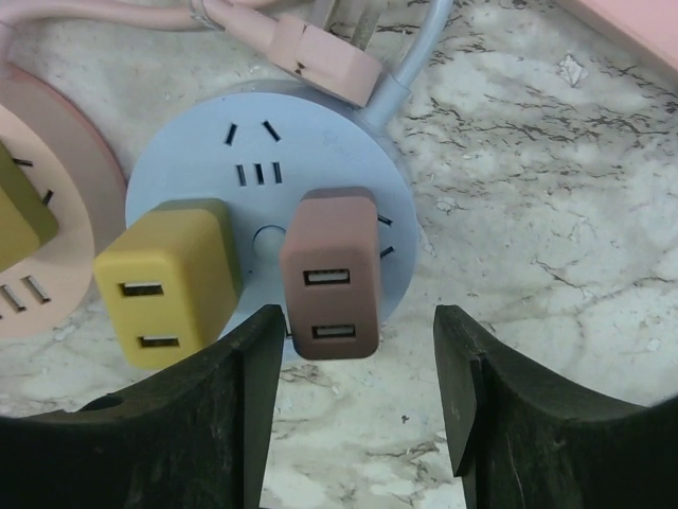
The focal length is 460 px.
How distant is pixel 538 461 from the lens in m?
0.06

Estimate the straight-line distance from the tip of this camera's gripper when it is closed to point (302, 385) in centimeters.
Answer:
10.7

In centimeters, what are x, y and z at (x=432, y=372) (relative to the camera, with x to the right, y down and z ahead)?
(4.8, 6.0, 23.0)

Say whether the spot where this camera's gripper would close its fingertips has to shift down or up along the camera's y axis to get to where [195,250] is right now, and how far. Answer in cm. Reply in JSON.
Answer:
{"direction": "up", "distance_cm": 2.0}

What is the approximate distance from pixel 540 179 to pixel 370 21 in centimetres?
9.0

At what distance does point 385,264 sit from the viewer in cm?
17.2

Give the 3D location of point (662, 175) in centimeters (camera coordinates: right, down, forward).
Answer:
(13.3, -3.2, 17.6)

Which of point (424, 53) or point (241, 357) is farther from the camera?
point (424, 53)

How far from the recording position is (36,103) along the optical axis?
168 mm

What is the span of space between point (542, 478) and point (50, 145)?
17.6cm

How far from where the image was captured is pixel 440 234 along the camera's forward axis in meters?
0.20

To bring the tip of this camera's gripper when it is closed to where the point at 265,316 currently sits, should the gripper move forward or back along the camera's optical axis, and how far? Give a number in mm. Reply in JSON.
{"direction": "back", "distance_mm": 18}

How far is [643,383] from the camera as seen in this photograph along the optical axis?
0.22m

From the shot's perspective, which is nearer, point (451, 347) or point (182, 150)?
point (451, 347)

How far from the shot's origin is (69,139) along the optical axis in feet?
0.56

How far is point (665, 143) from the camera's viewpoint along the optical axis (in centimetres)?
17.0

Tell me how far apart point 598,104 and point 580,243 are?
59 mm

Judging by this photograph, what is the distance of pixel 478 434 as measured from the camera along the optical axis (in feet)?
0.29

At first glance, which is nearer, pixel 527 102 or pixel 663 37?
pixel 663 37

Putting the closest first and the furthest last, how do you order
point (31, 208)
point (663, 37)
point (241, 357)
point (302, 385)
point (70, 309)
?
point (241, 357), point (663, 37), point (31, 208), point (70, 309), point (302, 385)

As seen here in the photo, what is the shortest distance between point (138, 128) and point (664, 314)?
0.25m

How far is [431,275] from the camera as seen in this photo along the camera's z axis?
205 mm

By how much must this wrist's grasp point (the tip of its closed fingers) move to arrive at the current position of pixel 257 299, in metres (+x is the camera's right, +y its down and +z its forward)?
(-0.038, -0.002, 0.034)

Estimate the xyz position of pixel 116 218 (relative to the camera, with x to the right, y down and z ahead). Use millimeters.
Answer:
(-87, -14, 189)

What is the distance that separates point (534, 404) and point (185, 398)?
0.06 metres

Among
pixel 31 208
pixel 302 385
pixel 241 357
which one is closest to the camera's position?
pixel 241 357

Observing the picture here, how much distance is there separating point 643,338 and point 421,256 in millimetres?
120
